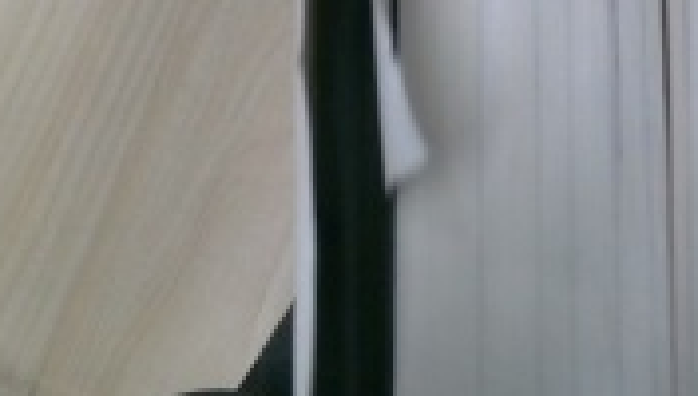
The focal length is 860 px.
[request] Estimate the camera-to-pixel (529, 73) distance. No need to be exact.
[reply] 7 centimeters
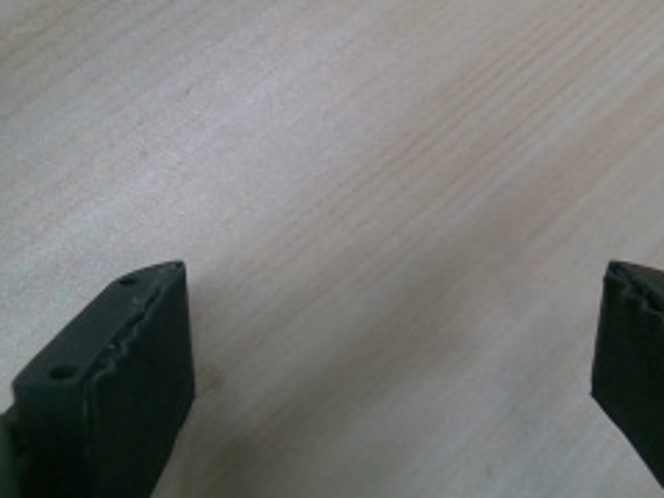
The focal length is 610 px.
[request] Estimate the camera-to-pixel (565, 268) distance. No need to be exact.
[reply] 13 centimeters
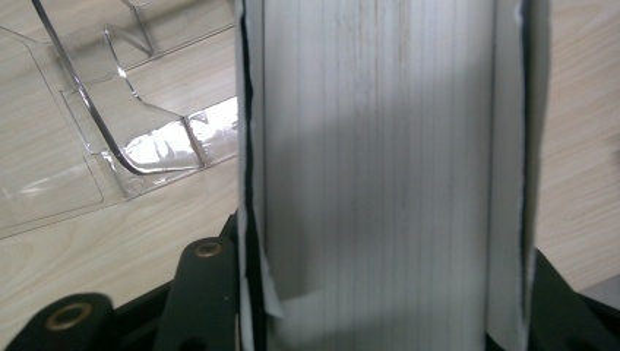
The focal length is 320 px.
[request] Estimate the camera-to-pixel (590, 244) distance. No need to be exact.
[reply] 30 centimeters
